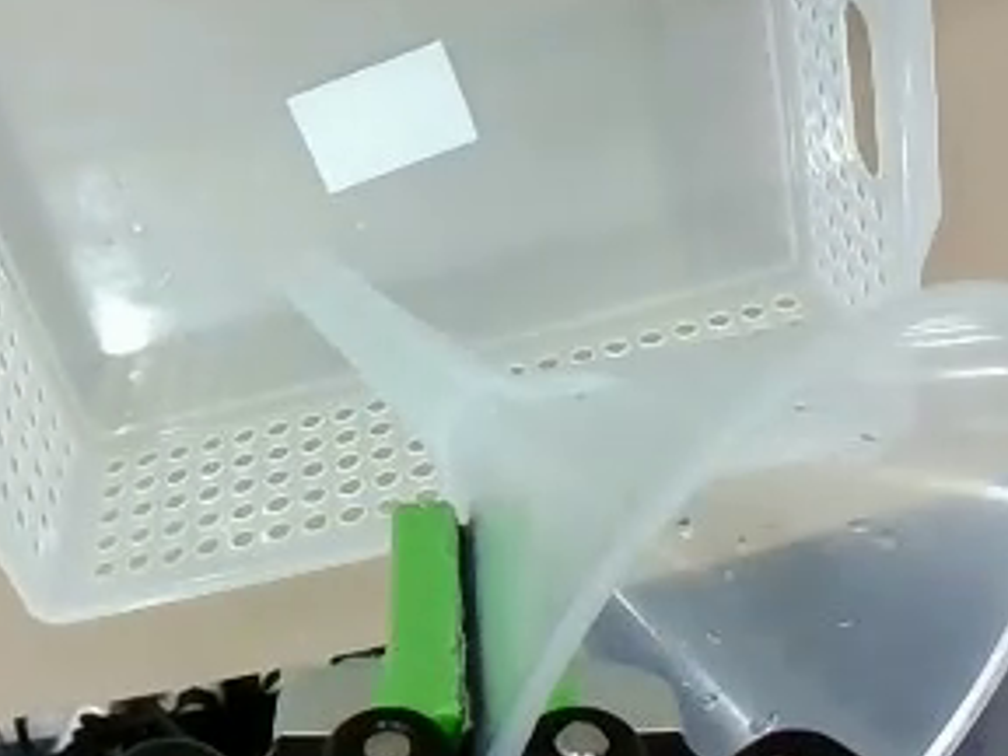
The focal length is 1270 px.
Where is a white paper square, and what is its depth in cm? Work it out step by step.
Pixel: (393, 113)
Edge pixels: (311, 146), (461, 89)
Span in the image = √((461 − 311)² + (146 − 89)²) = 160 px
Actual span ≈ 5.0 cm
Distance = focal length × actual span ÷ span in the image = 1270 × 5.0 ÷ 160 = 39.7 cm
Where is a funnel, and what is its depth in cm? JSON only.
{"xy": [803, 523], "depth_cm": 16.1}
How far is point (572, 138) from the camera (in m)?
0.400
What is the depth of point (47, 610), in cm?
37.7
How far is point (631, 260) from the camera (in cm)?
42.6
